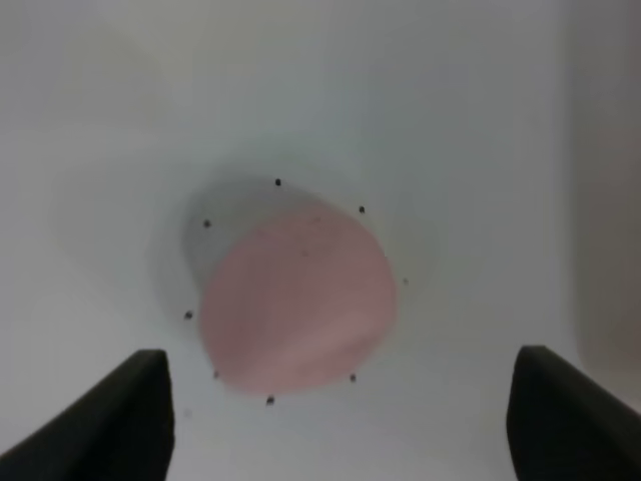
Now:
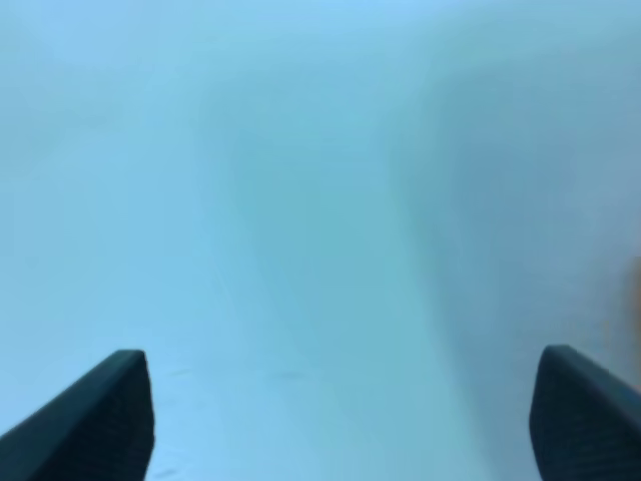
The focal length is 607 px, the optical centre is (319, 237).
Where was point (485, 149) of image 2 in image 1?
out of view
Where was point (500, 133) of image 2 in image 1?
out of view
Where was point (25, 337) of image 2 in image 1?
[85, 113]
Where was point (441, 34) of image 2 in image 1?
out of view
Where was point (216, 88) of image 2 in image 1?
out of view
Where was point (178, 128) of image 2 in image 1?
out of view
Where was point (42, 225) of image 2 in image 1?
out of view
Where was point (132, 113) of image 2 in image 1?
out of view
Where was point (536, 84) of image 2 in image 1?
out of view
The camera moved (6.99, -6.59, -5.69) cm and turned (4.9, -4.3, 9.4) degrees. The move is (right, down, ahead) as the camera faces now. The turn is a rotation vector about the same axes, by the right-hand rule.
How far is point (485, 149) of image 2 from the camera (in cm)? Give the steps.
In image 1: out of view, so can't triangulate
Depth ≈ 32.1 cm
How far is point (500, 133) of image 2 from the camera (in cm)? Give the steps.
In image 1: out of view, so can't triangulate
Depth ≈ 32.2 cm
